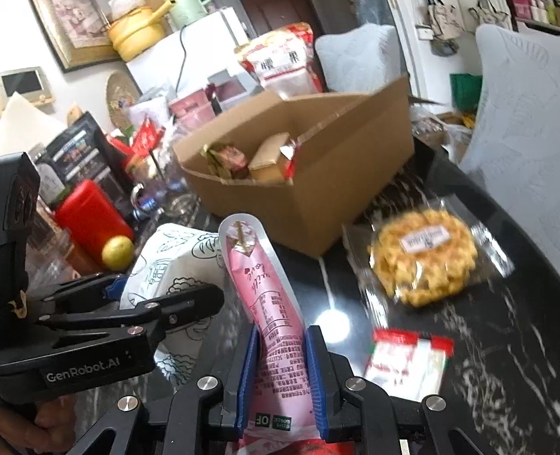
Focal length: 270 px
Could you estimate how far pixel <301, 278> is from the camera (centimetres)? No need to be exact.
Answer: 24
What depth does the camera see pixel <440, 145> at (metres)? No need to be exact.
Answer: 1.41
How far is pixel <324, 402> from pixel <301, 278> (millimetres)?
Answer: 178
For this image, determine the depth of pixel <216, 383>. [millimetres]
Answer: 71
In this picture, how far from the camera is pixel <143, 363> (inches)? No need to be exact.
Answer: 3
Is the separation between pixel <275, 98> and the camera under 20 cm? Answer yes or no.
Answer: no
